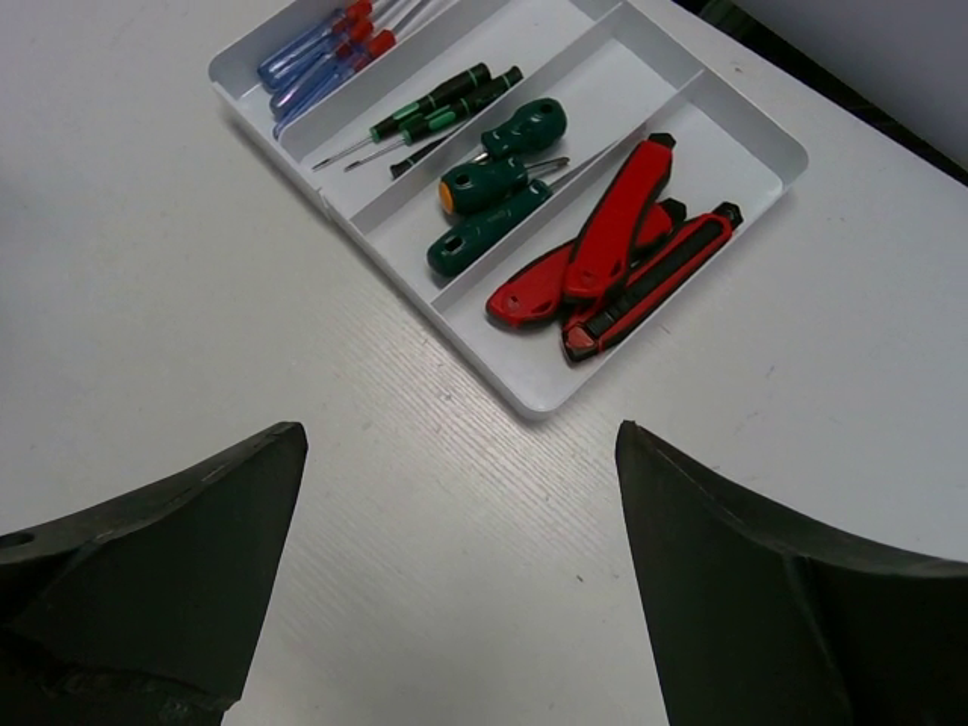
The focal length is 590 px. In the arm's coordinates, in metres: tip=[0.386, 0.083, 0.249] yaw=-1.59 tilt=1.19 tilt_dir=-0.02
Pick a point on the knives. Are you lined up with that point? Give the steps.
Knives: pixel (605, 248)
Spot straight below the gripper: (473, 507)
Offset right in the picture ~ 0.082 m
Offset up in the picture ~ 0.156 m
Picture right, in the arm's axes = (cos(yaw), sin(yaw)) = (cos(-1.59), sin(-1.59)) = (-0.019, -1.000)
Picture up, in the arm's axes = (-sin(yaw), cos(yaw)) = (1.000, -0.019)
Move = offset right * picture right + offset up * picture up = 0.082 * (-0.019, -1.000) + 0.156 * (1.000, -0.019) = (0.154, -0.085) m
Target = tip + move = (0.386, 0.083) + (0.154, -0.085) = (0.540, -0.002) m
Distance to move = sqrt(0.154**2 + (-0.085)**2) = 0.176 m
Lined up (within 0.02 m)? 0.176 >= 0.02, so no
